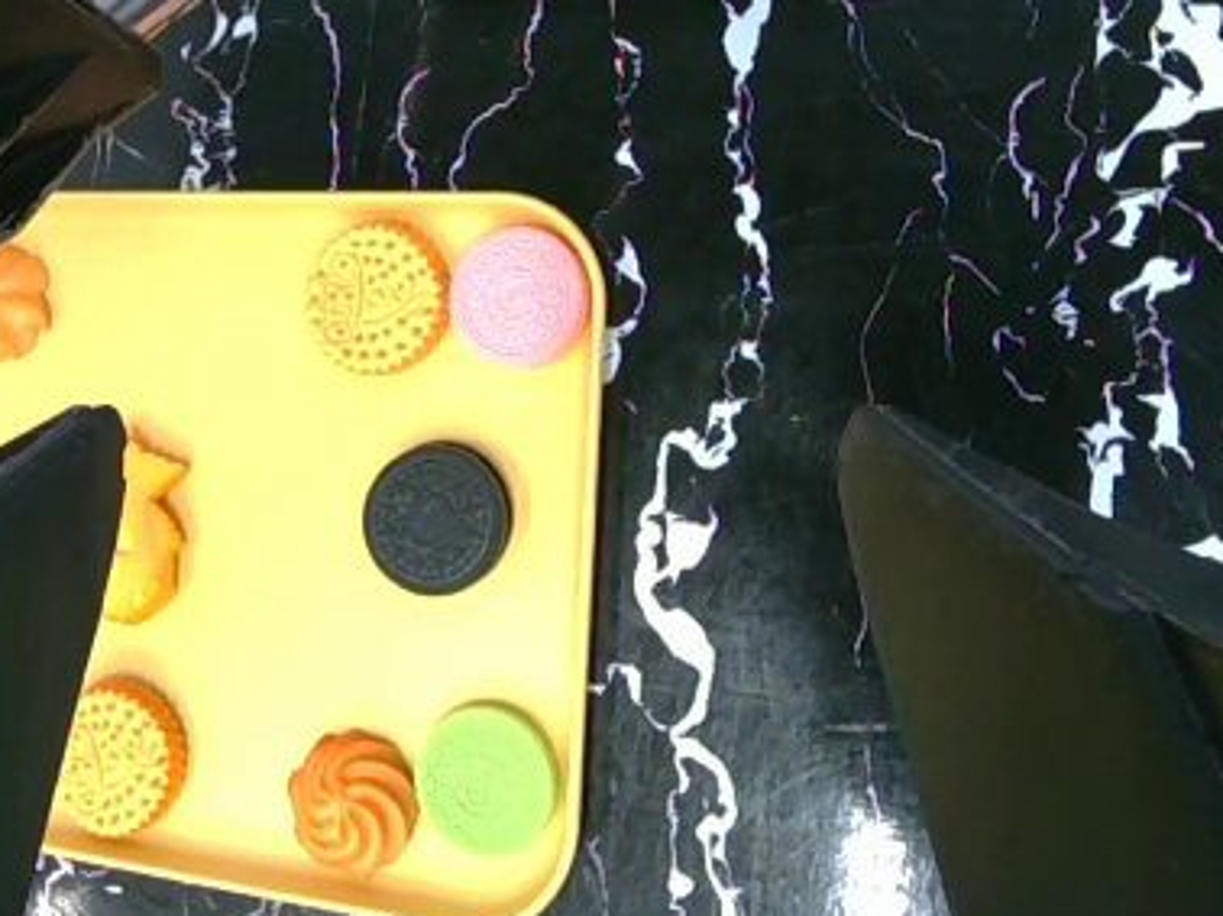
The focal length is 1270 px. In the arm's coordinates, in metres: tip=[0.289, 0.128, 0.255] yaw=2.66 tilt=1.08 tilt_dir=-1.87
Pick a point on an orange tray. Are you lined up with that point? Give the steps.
Orange tray: at (289, 645)
Going straight down, the gripper lands at: (747, 479)
Error right in the image ≈ -0.147 m
Error up in the image ≈ -0.051 m
Image right, in the arm's axes = (cos(yaw), sin(yaw)) = (cos(2.66), sin(2.66)) = (-0.886, 0.463)
Image up, in the arm's axes = (-sin(yaw), cos(yaw)) = (-0.463, -0.886)
Move = error right × image right + error up × image up = -0.147 × (-0.886, 0.463) + (-0.051) × (-0.463, -0.886) = (0.154, -0.023) m
New position = tip + move = (0.289, 0.128) + (0.154, -0.023) = (0.443, 0.105) m
Length of the move = √(0.154² + (-0.023)²) = 0.156 m
Lined up (within 0.02 m)? 0.156 ≥ 0.02, so no
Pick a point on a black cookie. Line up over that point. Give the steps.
Black cookie: at (438, 519)
Going straight down, the gripper lands at: (747, 479)
Error right in the image ≈ -0.092 m
Error up in the image ≈ -0.011 m
Image right, in the arm's axes = (cos(yaw), sin(yaw)) = (cos(2.66), sin(2.66)) = (-0.886, 0.463)
Image up, in the arm's axes = (-sin(yaw), cos(yaw)) = (-0.463, -0.886)
Move = error right × image right + error up × image up = -0.092 × (-0.886, 0.463) + (-0.011) × (-0.463, -0.886) = (0.087, -0.033) m
New position = tip + move = (0.289, 0.128) + (0.087, -0.033) = (0.376, 0.095) m
Length of the move = √(0.087² + (-0.033)²) = 0.093 m
Already lined up (within 0.02 m)? 0.093 ≥ 0.02, so no
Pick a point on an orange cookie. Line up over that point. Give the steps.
Orange cookie: at (131, 759)
Going straight down, the gripper lands at: (747, 479)
Error right in the image ≈ -0.198 m
Error up in the image ≈ -0.088 m
Image right, in the arm's axes = (cos(yaw), sin(yaw)) = (cos(2.66), sin(2.66)) = (-0.886, 0.463)
Image up, in the arm's axes = (-sin(yaw), cos(yaw)) = (-0.463, -0.886)
Move = error right × image right + error up × image up = -0.198 × (-0.886, 0.463) + (-0.088) × (-0.463, -0.886) = (0.216, -0.014) m
New position = tip + move = (0.289, 0.128) + (0.216, -0.014) = (0.505, 0.114) m
Length of the move = √(0.216² + (-0.014)²) = 0.216 m
Already lined up (within 0.02 m)? 0.216 ≥ 0.02, so no
